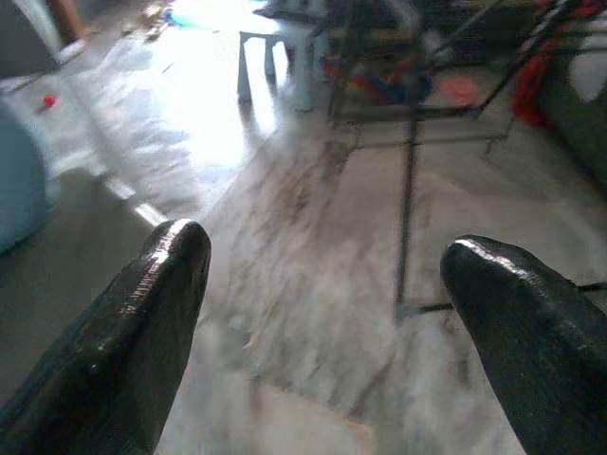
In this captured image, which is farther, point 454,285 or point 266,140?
point 266,140

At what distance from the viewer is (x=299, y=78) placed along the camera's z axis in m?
1.253

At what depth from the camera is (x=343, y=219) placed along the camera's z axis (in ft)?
3.264

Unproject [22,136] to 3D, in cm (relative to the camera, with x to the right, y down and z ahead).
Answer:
(-34.1, -10.9, 45.7)

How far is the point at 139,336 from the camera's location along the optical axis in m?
0.061

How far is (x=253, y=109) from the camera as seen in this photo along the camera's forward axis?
1.316m

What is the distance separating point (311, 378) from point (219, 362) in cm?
18.4

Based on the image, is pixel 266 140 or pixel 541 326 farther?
pixel 266 140

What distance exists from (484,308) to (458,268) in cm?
1.3

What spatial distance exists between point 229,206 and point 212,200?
0.173 ft

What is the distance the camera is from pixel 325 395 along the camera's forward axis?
2.356ft

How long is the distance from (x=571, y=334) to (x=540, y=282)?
13 mm

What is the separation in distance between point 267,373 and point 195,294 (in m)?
0.707

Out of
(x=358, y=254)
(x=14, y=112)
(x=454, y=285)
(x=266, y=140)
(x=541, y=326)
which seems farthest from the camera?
(x=266, y=140)

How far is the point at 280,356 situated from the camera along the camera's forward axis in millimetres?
766

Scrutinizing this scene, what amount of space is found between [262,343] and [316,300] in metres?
0.148

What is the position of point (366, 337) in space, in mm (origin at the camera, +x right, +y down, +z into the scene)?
(123, 229, 791)

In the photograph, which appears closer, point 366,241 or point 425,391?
point 425,391

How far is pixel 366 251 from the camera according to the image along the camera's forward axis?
92.8cm

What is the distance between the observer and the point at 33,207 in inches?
19.19

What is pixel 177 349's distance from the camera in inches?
3.14

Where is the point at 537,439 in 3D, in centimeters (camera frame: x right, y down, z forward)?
(4.1, 3.8, 6.8)

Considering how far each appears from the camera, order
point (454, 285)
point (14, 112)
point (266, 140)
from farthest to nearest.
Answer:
point (266, 140) → point (14, 112) → point (454, 285)
